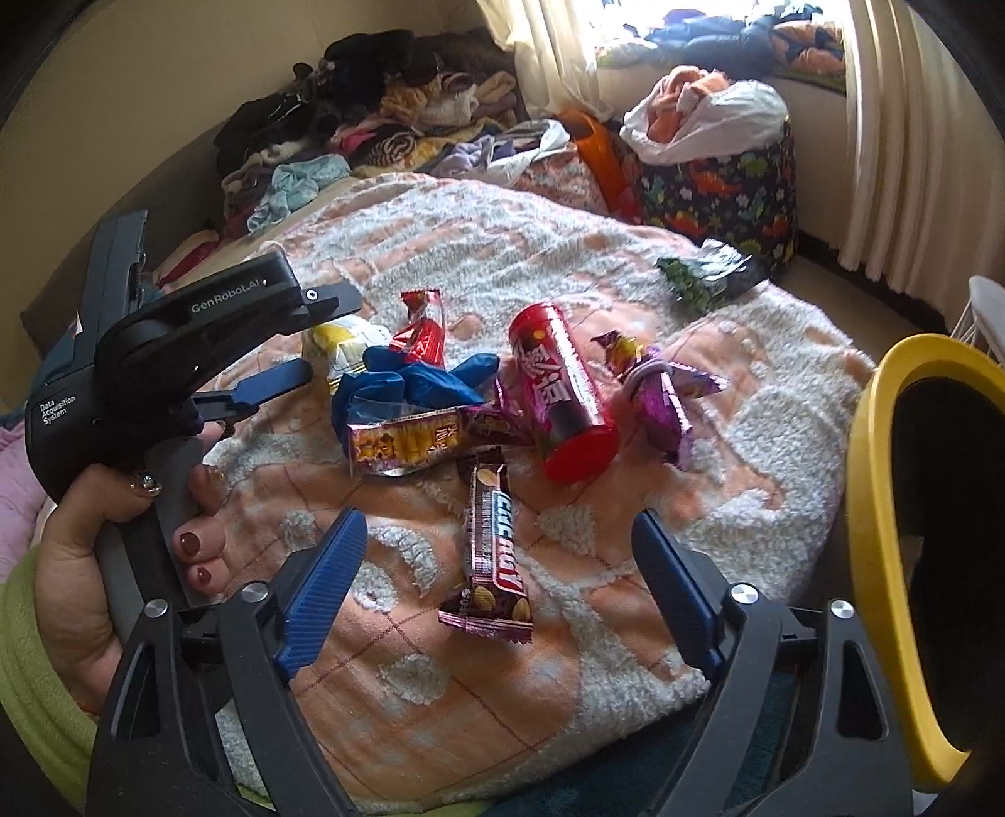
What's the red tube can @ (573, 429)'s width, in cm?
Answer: About 3.2 centimetres.
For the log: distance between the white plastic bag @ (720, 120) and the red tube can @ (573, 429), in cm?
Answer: About 97.0 centimetres.
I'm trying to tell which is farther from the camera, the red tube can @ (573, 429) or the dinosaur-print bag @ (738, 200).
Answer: The dinosaur-print bag.
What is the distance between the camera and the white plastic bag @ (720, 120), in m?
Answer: About 0.598 metres.
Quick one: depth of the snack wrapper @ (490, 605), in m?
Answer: About 0.118 metres.
